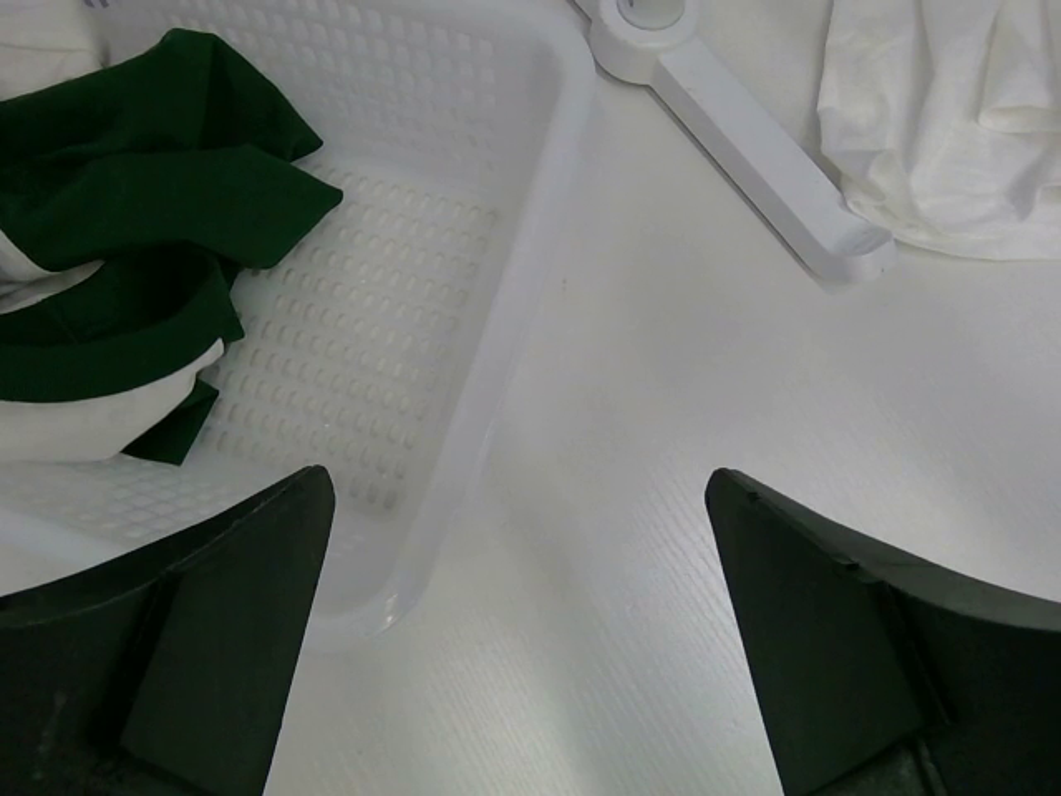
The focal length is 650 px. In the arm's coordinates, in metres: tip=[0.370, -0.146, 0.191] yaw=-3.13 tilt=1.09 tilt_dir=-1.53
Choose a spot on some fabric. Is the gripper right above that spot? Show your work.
Fabric: pixel (940, 90)
Where the gripper would land: (550, 523)
Gap right in the image: about 0.215 m
Gap up in the image: about 0.234 m
Image right, in the arm's axes = (cos(yaw), sin(yaw)) = (cos(-3.13), sin(-3.13)) = (-1.000, -0.012)
Image up, in the arm's axes = (-sin(yaw), cos(yaw)) = (0.012, -1.000)
Move = gap right * image right + gap up * image up = 0.215 * (-1.000, -0.012) + 0.234 * (0.012, -1.000) = (-0.212, -0.237) m
New position = tip + move = (0.370, -0.146) + (-0.212, -0.237) = (0.158, -0.383) m
Distance to move = sqrt((-0.212)^2 + (-0.237)^2) = 0.318 m
Lined up (within 0.02 m)? 0.318 >= 0.02, so no
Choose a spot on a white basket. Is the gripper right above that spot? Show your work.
White basket: pixel (448, 106)
Where the gripper would land: (550, 523)
Gap right in the image: about -0.049 m
Gap up in the image: about 0.197 m
Image right, in the arm's axes = (cos(yaw), sin(yaw)) = (cos(-3.13), sin(-3.13)) = (-1.000, -0.012)
Image up, in the arm's axes = (-sin(yaw), cos(yaw)) = (0.012, -1.000)
Move = gap right * image right + gap up * image up = -0.049 * (-1.000, -0.012) + 0.197 * (0.012, -1.000) = (0.051, -0.196) m
New position = tip + move = (0.370, -0.146) + (0.051, -0.196) = (0.421, -0.342) m
Distance to move = sqrt(0.051^2 + (-0.196)^2) = 0.203 m
Lined up (within 0.02 m)? 0.203 >= 0.02, so no
